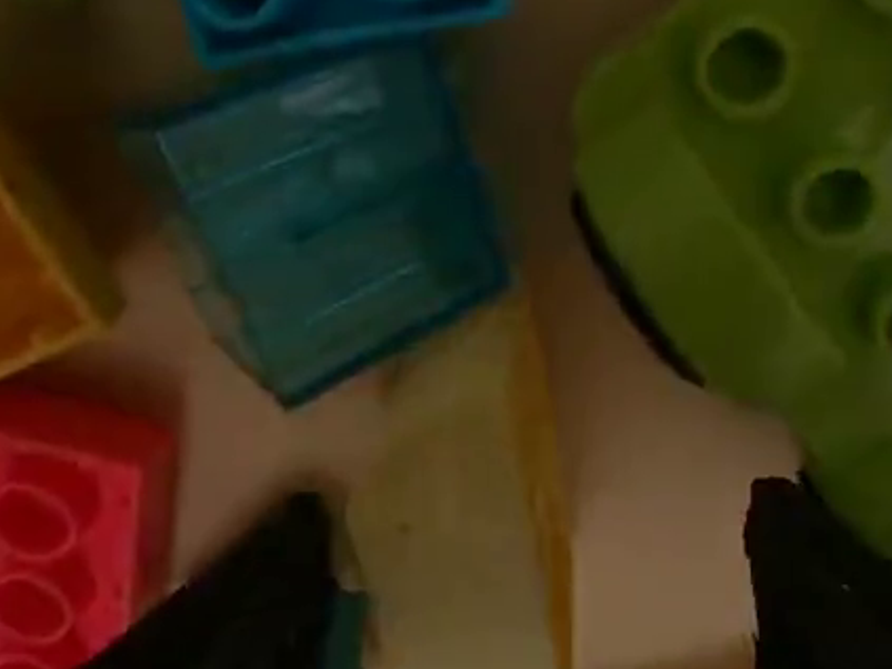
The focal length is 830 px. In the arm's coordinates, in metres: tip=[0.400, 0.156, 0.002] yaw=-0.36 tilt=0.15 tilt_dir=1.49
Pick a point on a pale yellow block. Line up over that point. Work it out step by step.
Pale yellow block: at (456, 549)
Spot straight below the gripper: (545, 528)
Error right in the picture ≈ -0.008 m
Error up in the picture ≈ 0.004 m
Picture right, in the arm's axes = (cos(yaw), sin(yaw)) = (cos(-0.36), sin(-0.36)) = (0.936, -0.352)
Picture up, in the arm's axes = (-sin(yaw), cos(yaw)) = (0.352, 0.936)
Move = error right × picture right + error up × picture up = -0.008 × (0.936, -0.352) + 0.004 × (0.352, 0.936) = (-0.006, 0.007) m
Goal = tip + move = (0.400, 0.156) + (-0.006, 0.007) = (0.394, 0.163) m
Distance to move = √((-0.006)² + 0.007²) = 0.009 m
Lined up before the move (within 0.02 m)? 0.009 < 0.02, so yes
